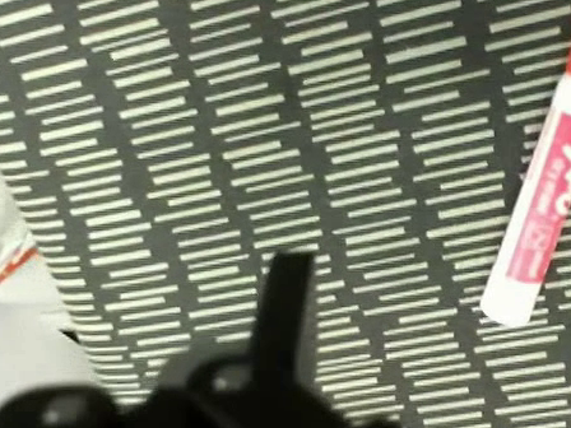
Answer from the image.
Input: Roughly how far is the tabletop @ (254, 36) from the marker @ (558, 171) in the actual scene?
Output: Approximately 4.5 inches.
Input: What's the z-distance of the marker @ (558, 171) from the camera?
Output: Approximately 11.9 inches.
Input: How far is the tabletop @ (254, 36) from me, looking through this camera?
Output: Approximately 12.7 inches.
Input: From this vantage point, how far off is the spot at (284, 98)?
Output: Approximately 13.0 inches.
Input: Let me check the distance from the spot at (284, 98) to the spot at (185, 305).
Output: Approximately 3.9 inches.
